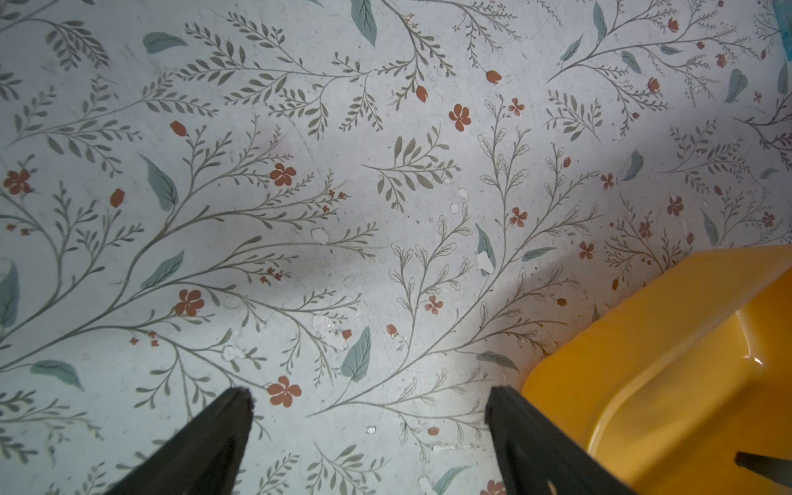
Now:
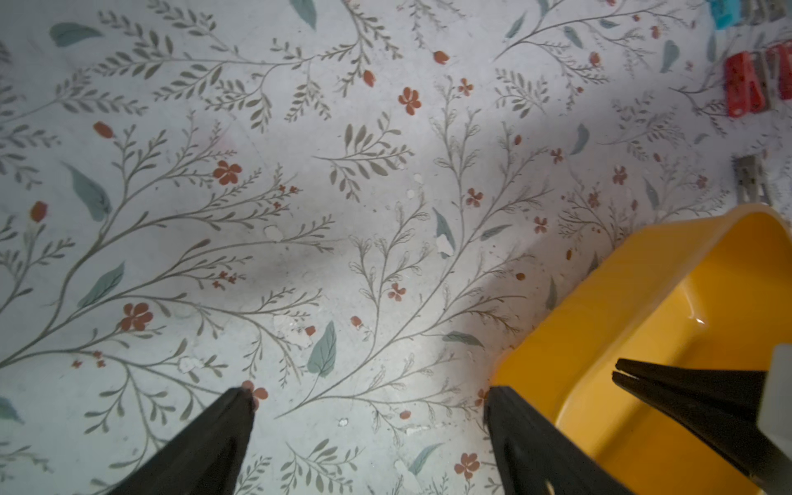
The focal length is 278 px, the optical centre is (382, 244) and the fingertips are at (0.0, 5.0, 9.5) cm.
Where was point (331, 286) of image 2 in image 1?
[370, 292]
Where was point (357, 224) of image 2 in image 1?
[399, 234]
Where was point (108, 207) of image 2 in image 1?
[175, 198]
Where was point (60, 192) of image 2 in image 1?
[136, 182]
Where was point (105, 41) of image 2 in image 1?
[188, 50]
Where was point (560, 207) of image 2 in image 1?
[608, 234]
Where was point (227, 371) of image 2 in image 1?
[266, 365]
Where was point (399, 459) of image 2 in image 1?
[424, 476]
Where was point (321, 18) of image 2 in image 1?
[381, 35]
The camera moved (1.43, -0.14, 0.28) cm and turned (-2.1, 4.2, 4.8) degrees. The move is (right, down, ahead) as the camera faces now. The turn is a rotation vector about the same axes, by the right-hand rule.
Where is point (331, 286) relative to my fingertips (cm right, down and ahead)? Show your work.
Same point in image 1: (370, 292)
Lens distortion: small
With the camera's turn undone = (370, 292) rotated by (2.1, -4.2, -4.8) degrees = (353, 283)
Disparity in x = 353 - 331 = 22 px
Pixels from centre = 353 - 382 = -29 px
Depth = (focal length × move right - pixels from centre × move ahead) / disparity = (278 × 1.43 - (-29) × 0.28) / 22 = (397.54 - (-8.12)) / 22 = 405.66 / 22 = 18.4 cm
Right of the camera ≈ -3.4 cm
Down from the camera ≈ 2.6 cm
From the fingertips = (right, down, depth) - fingertips = (-3.4, 2.6, 18.4) - (0.0, 5.0, 9.5) = (-3.4, -2.4, 8.9) cm
Would closing now pinch that exact spot? no
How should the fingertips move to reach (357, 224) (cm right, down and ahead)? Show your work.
Same point in image 1: (399, 234)
Lens distortion: small
With the camera's turn undone = (399, 234) rotated by (2.1, -4.2, -4.8) degrees = (377, 223)
Disparity in x = 377 - 357 = 20 px
Pixels from centre = 377 - 382 = -5 px
Depth = (focal length × move right - pixels from centre × move ahead) / disparity = (278 × 1.43 - (-5) × 0.28) / 20 = (397.54 - (-1.4)) / 20 = 398.94 / 20 = 19.9 cm
Right of the camera = (x - centre x) × depth / focal length = (357 - 382) × 19.9 / 278 = -1.8 cm
Down from the camera = (y - centre y) × depth / focal length = (224 - 244) × 19.9 / 278 = -1.4 cm
From the fingertips = (right, down, depth) - fingertips = (-1.8, -1.4, 19.9) - (0.0, 5.0, 9.5) = (-1.8, -6.4, 10.4) cm
Would closing now pinch that exact spot? no
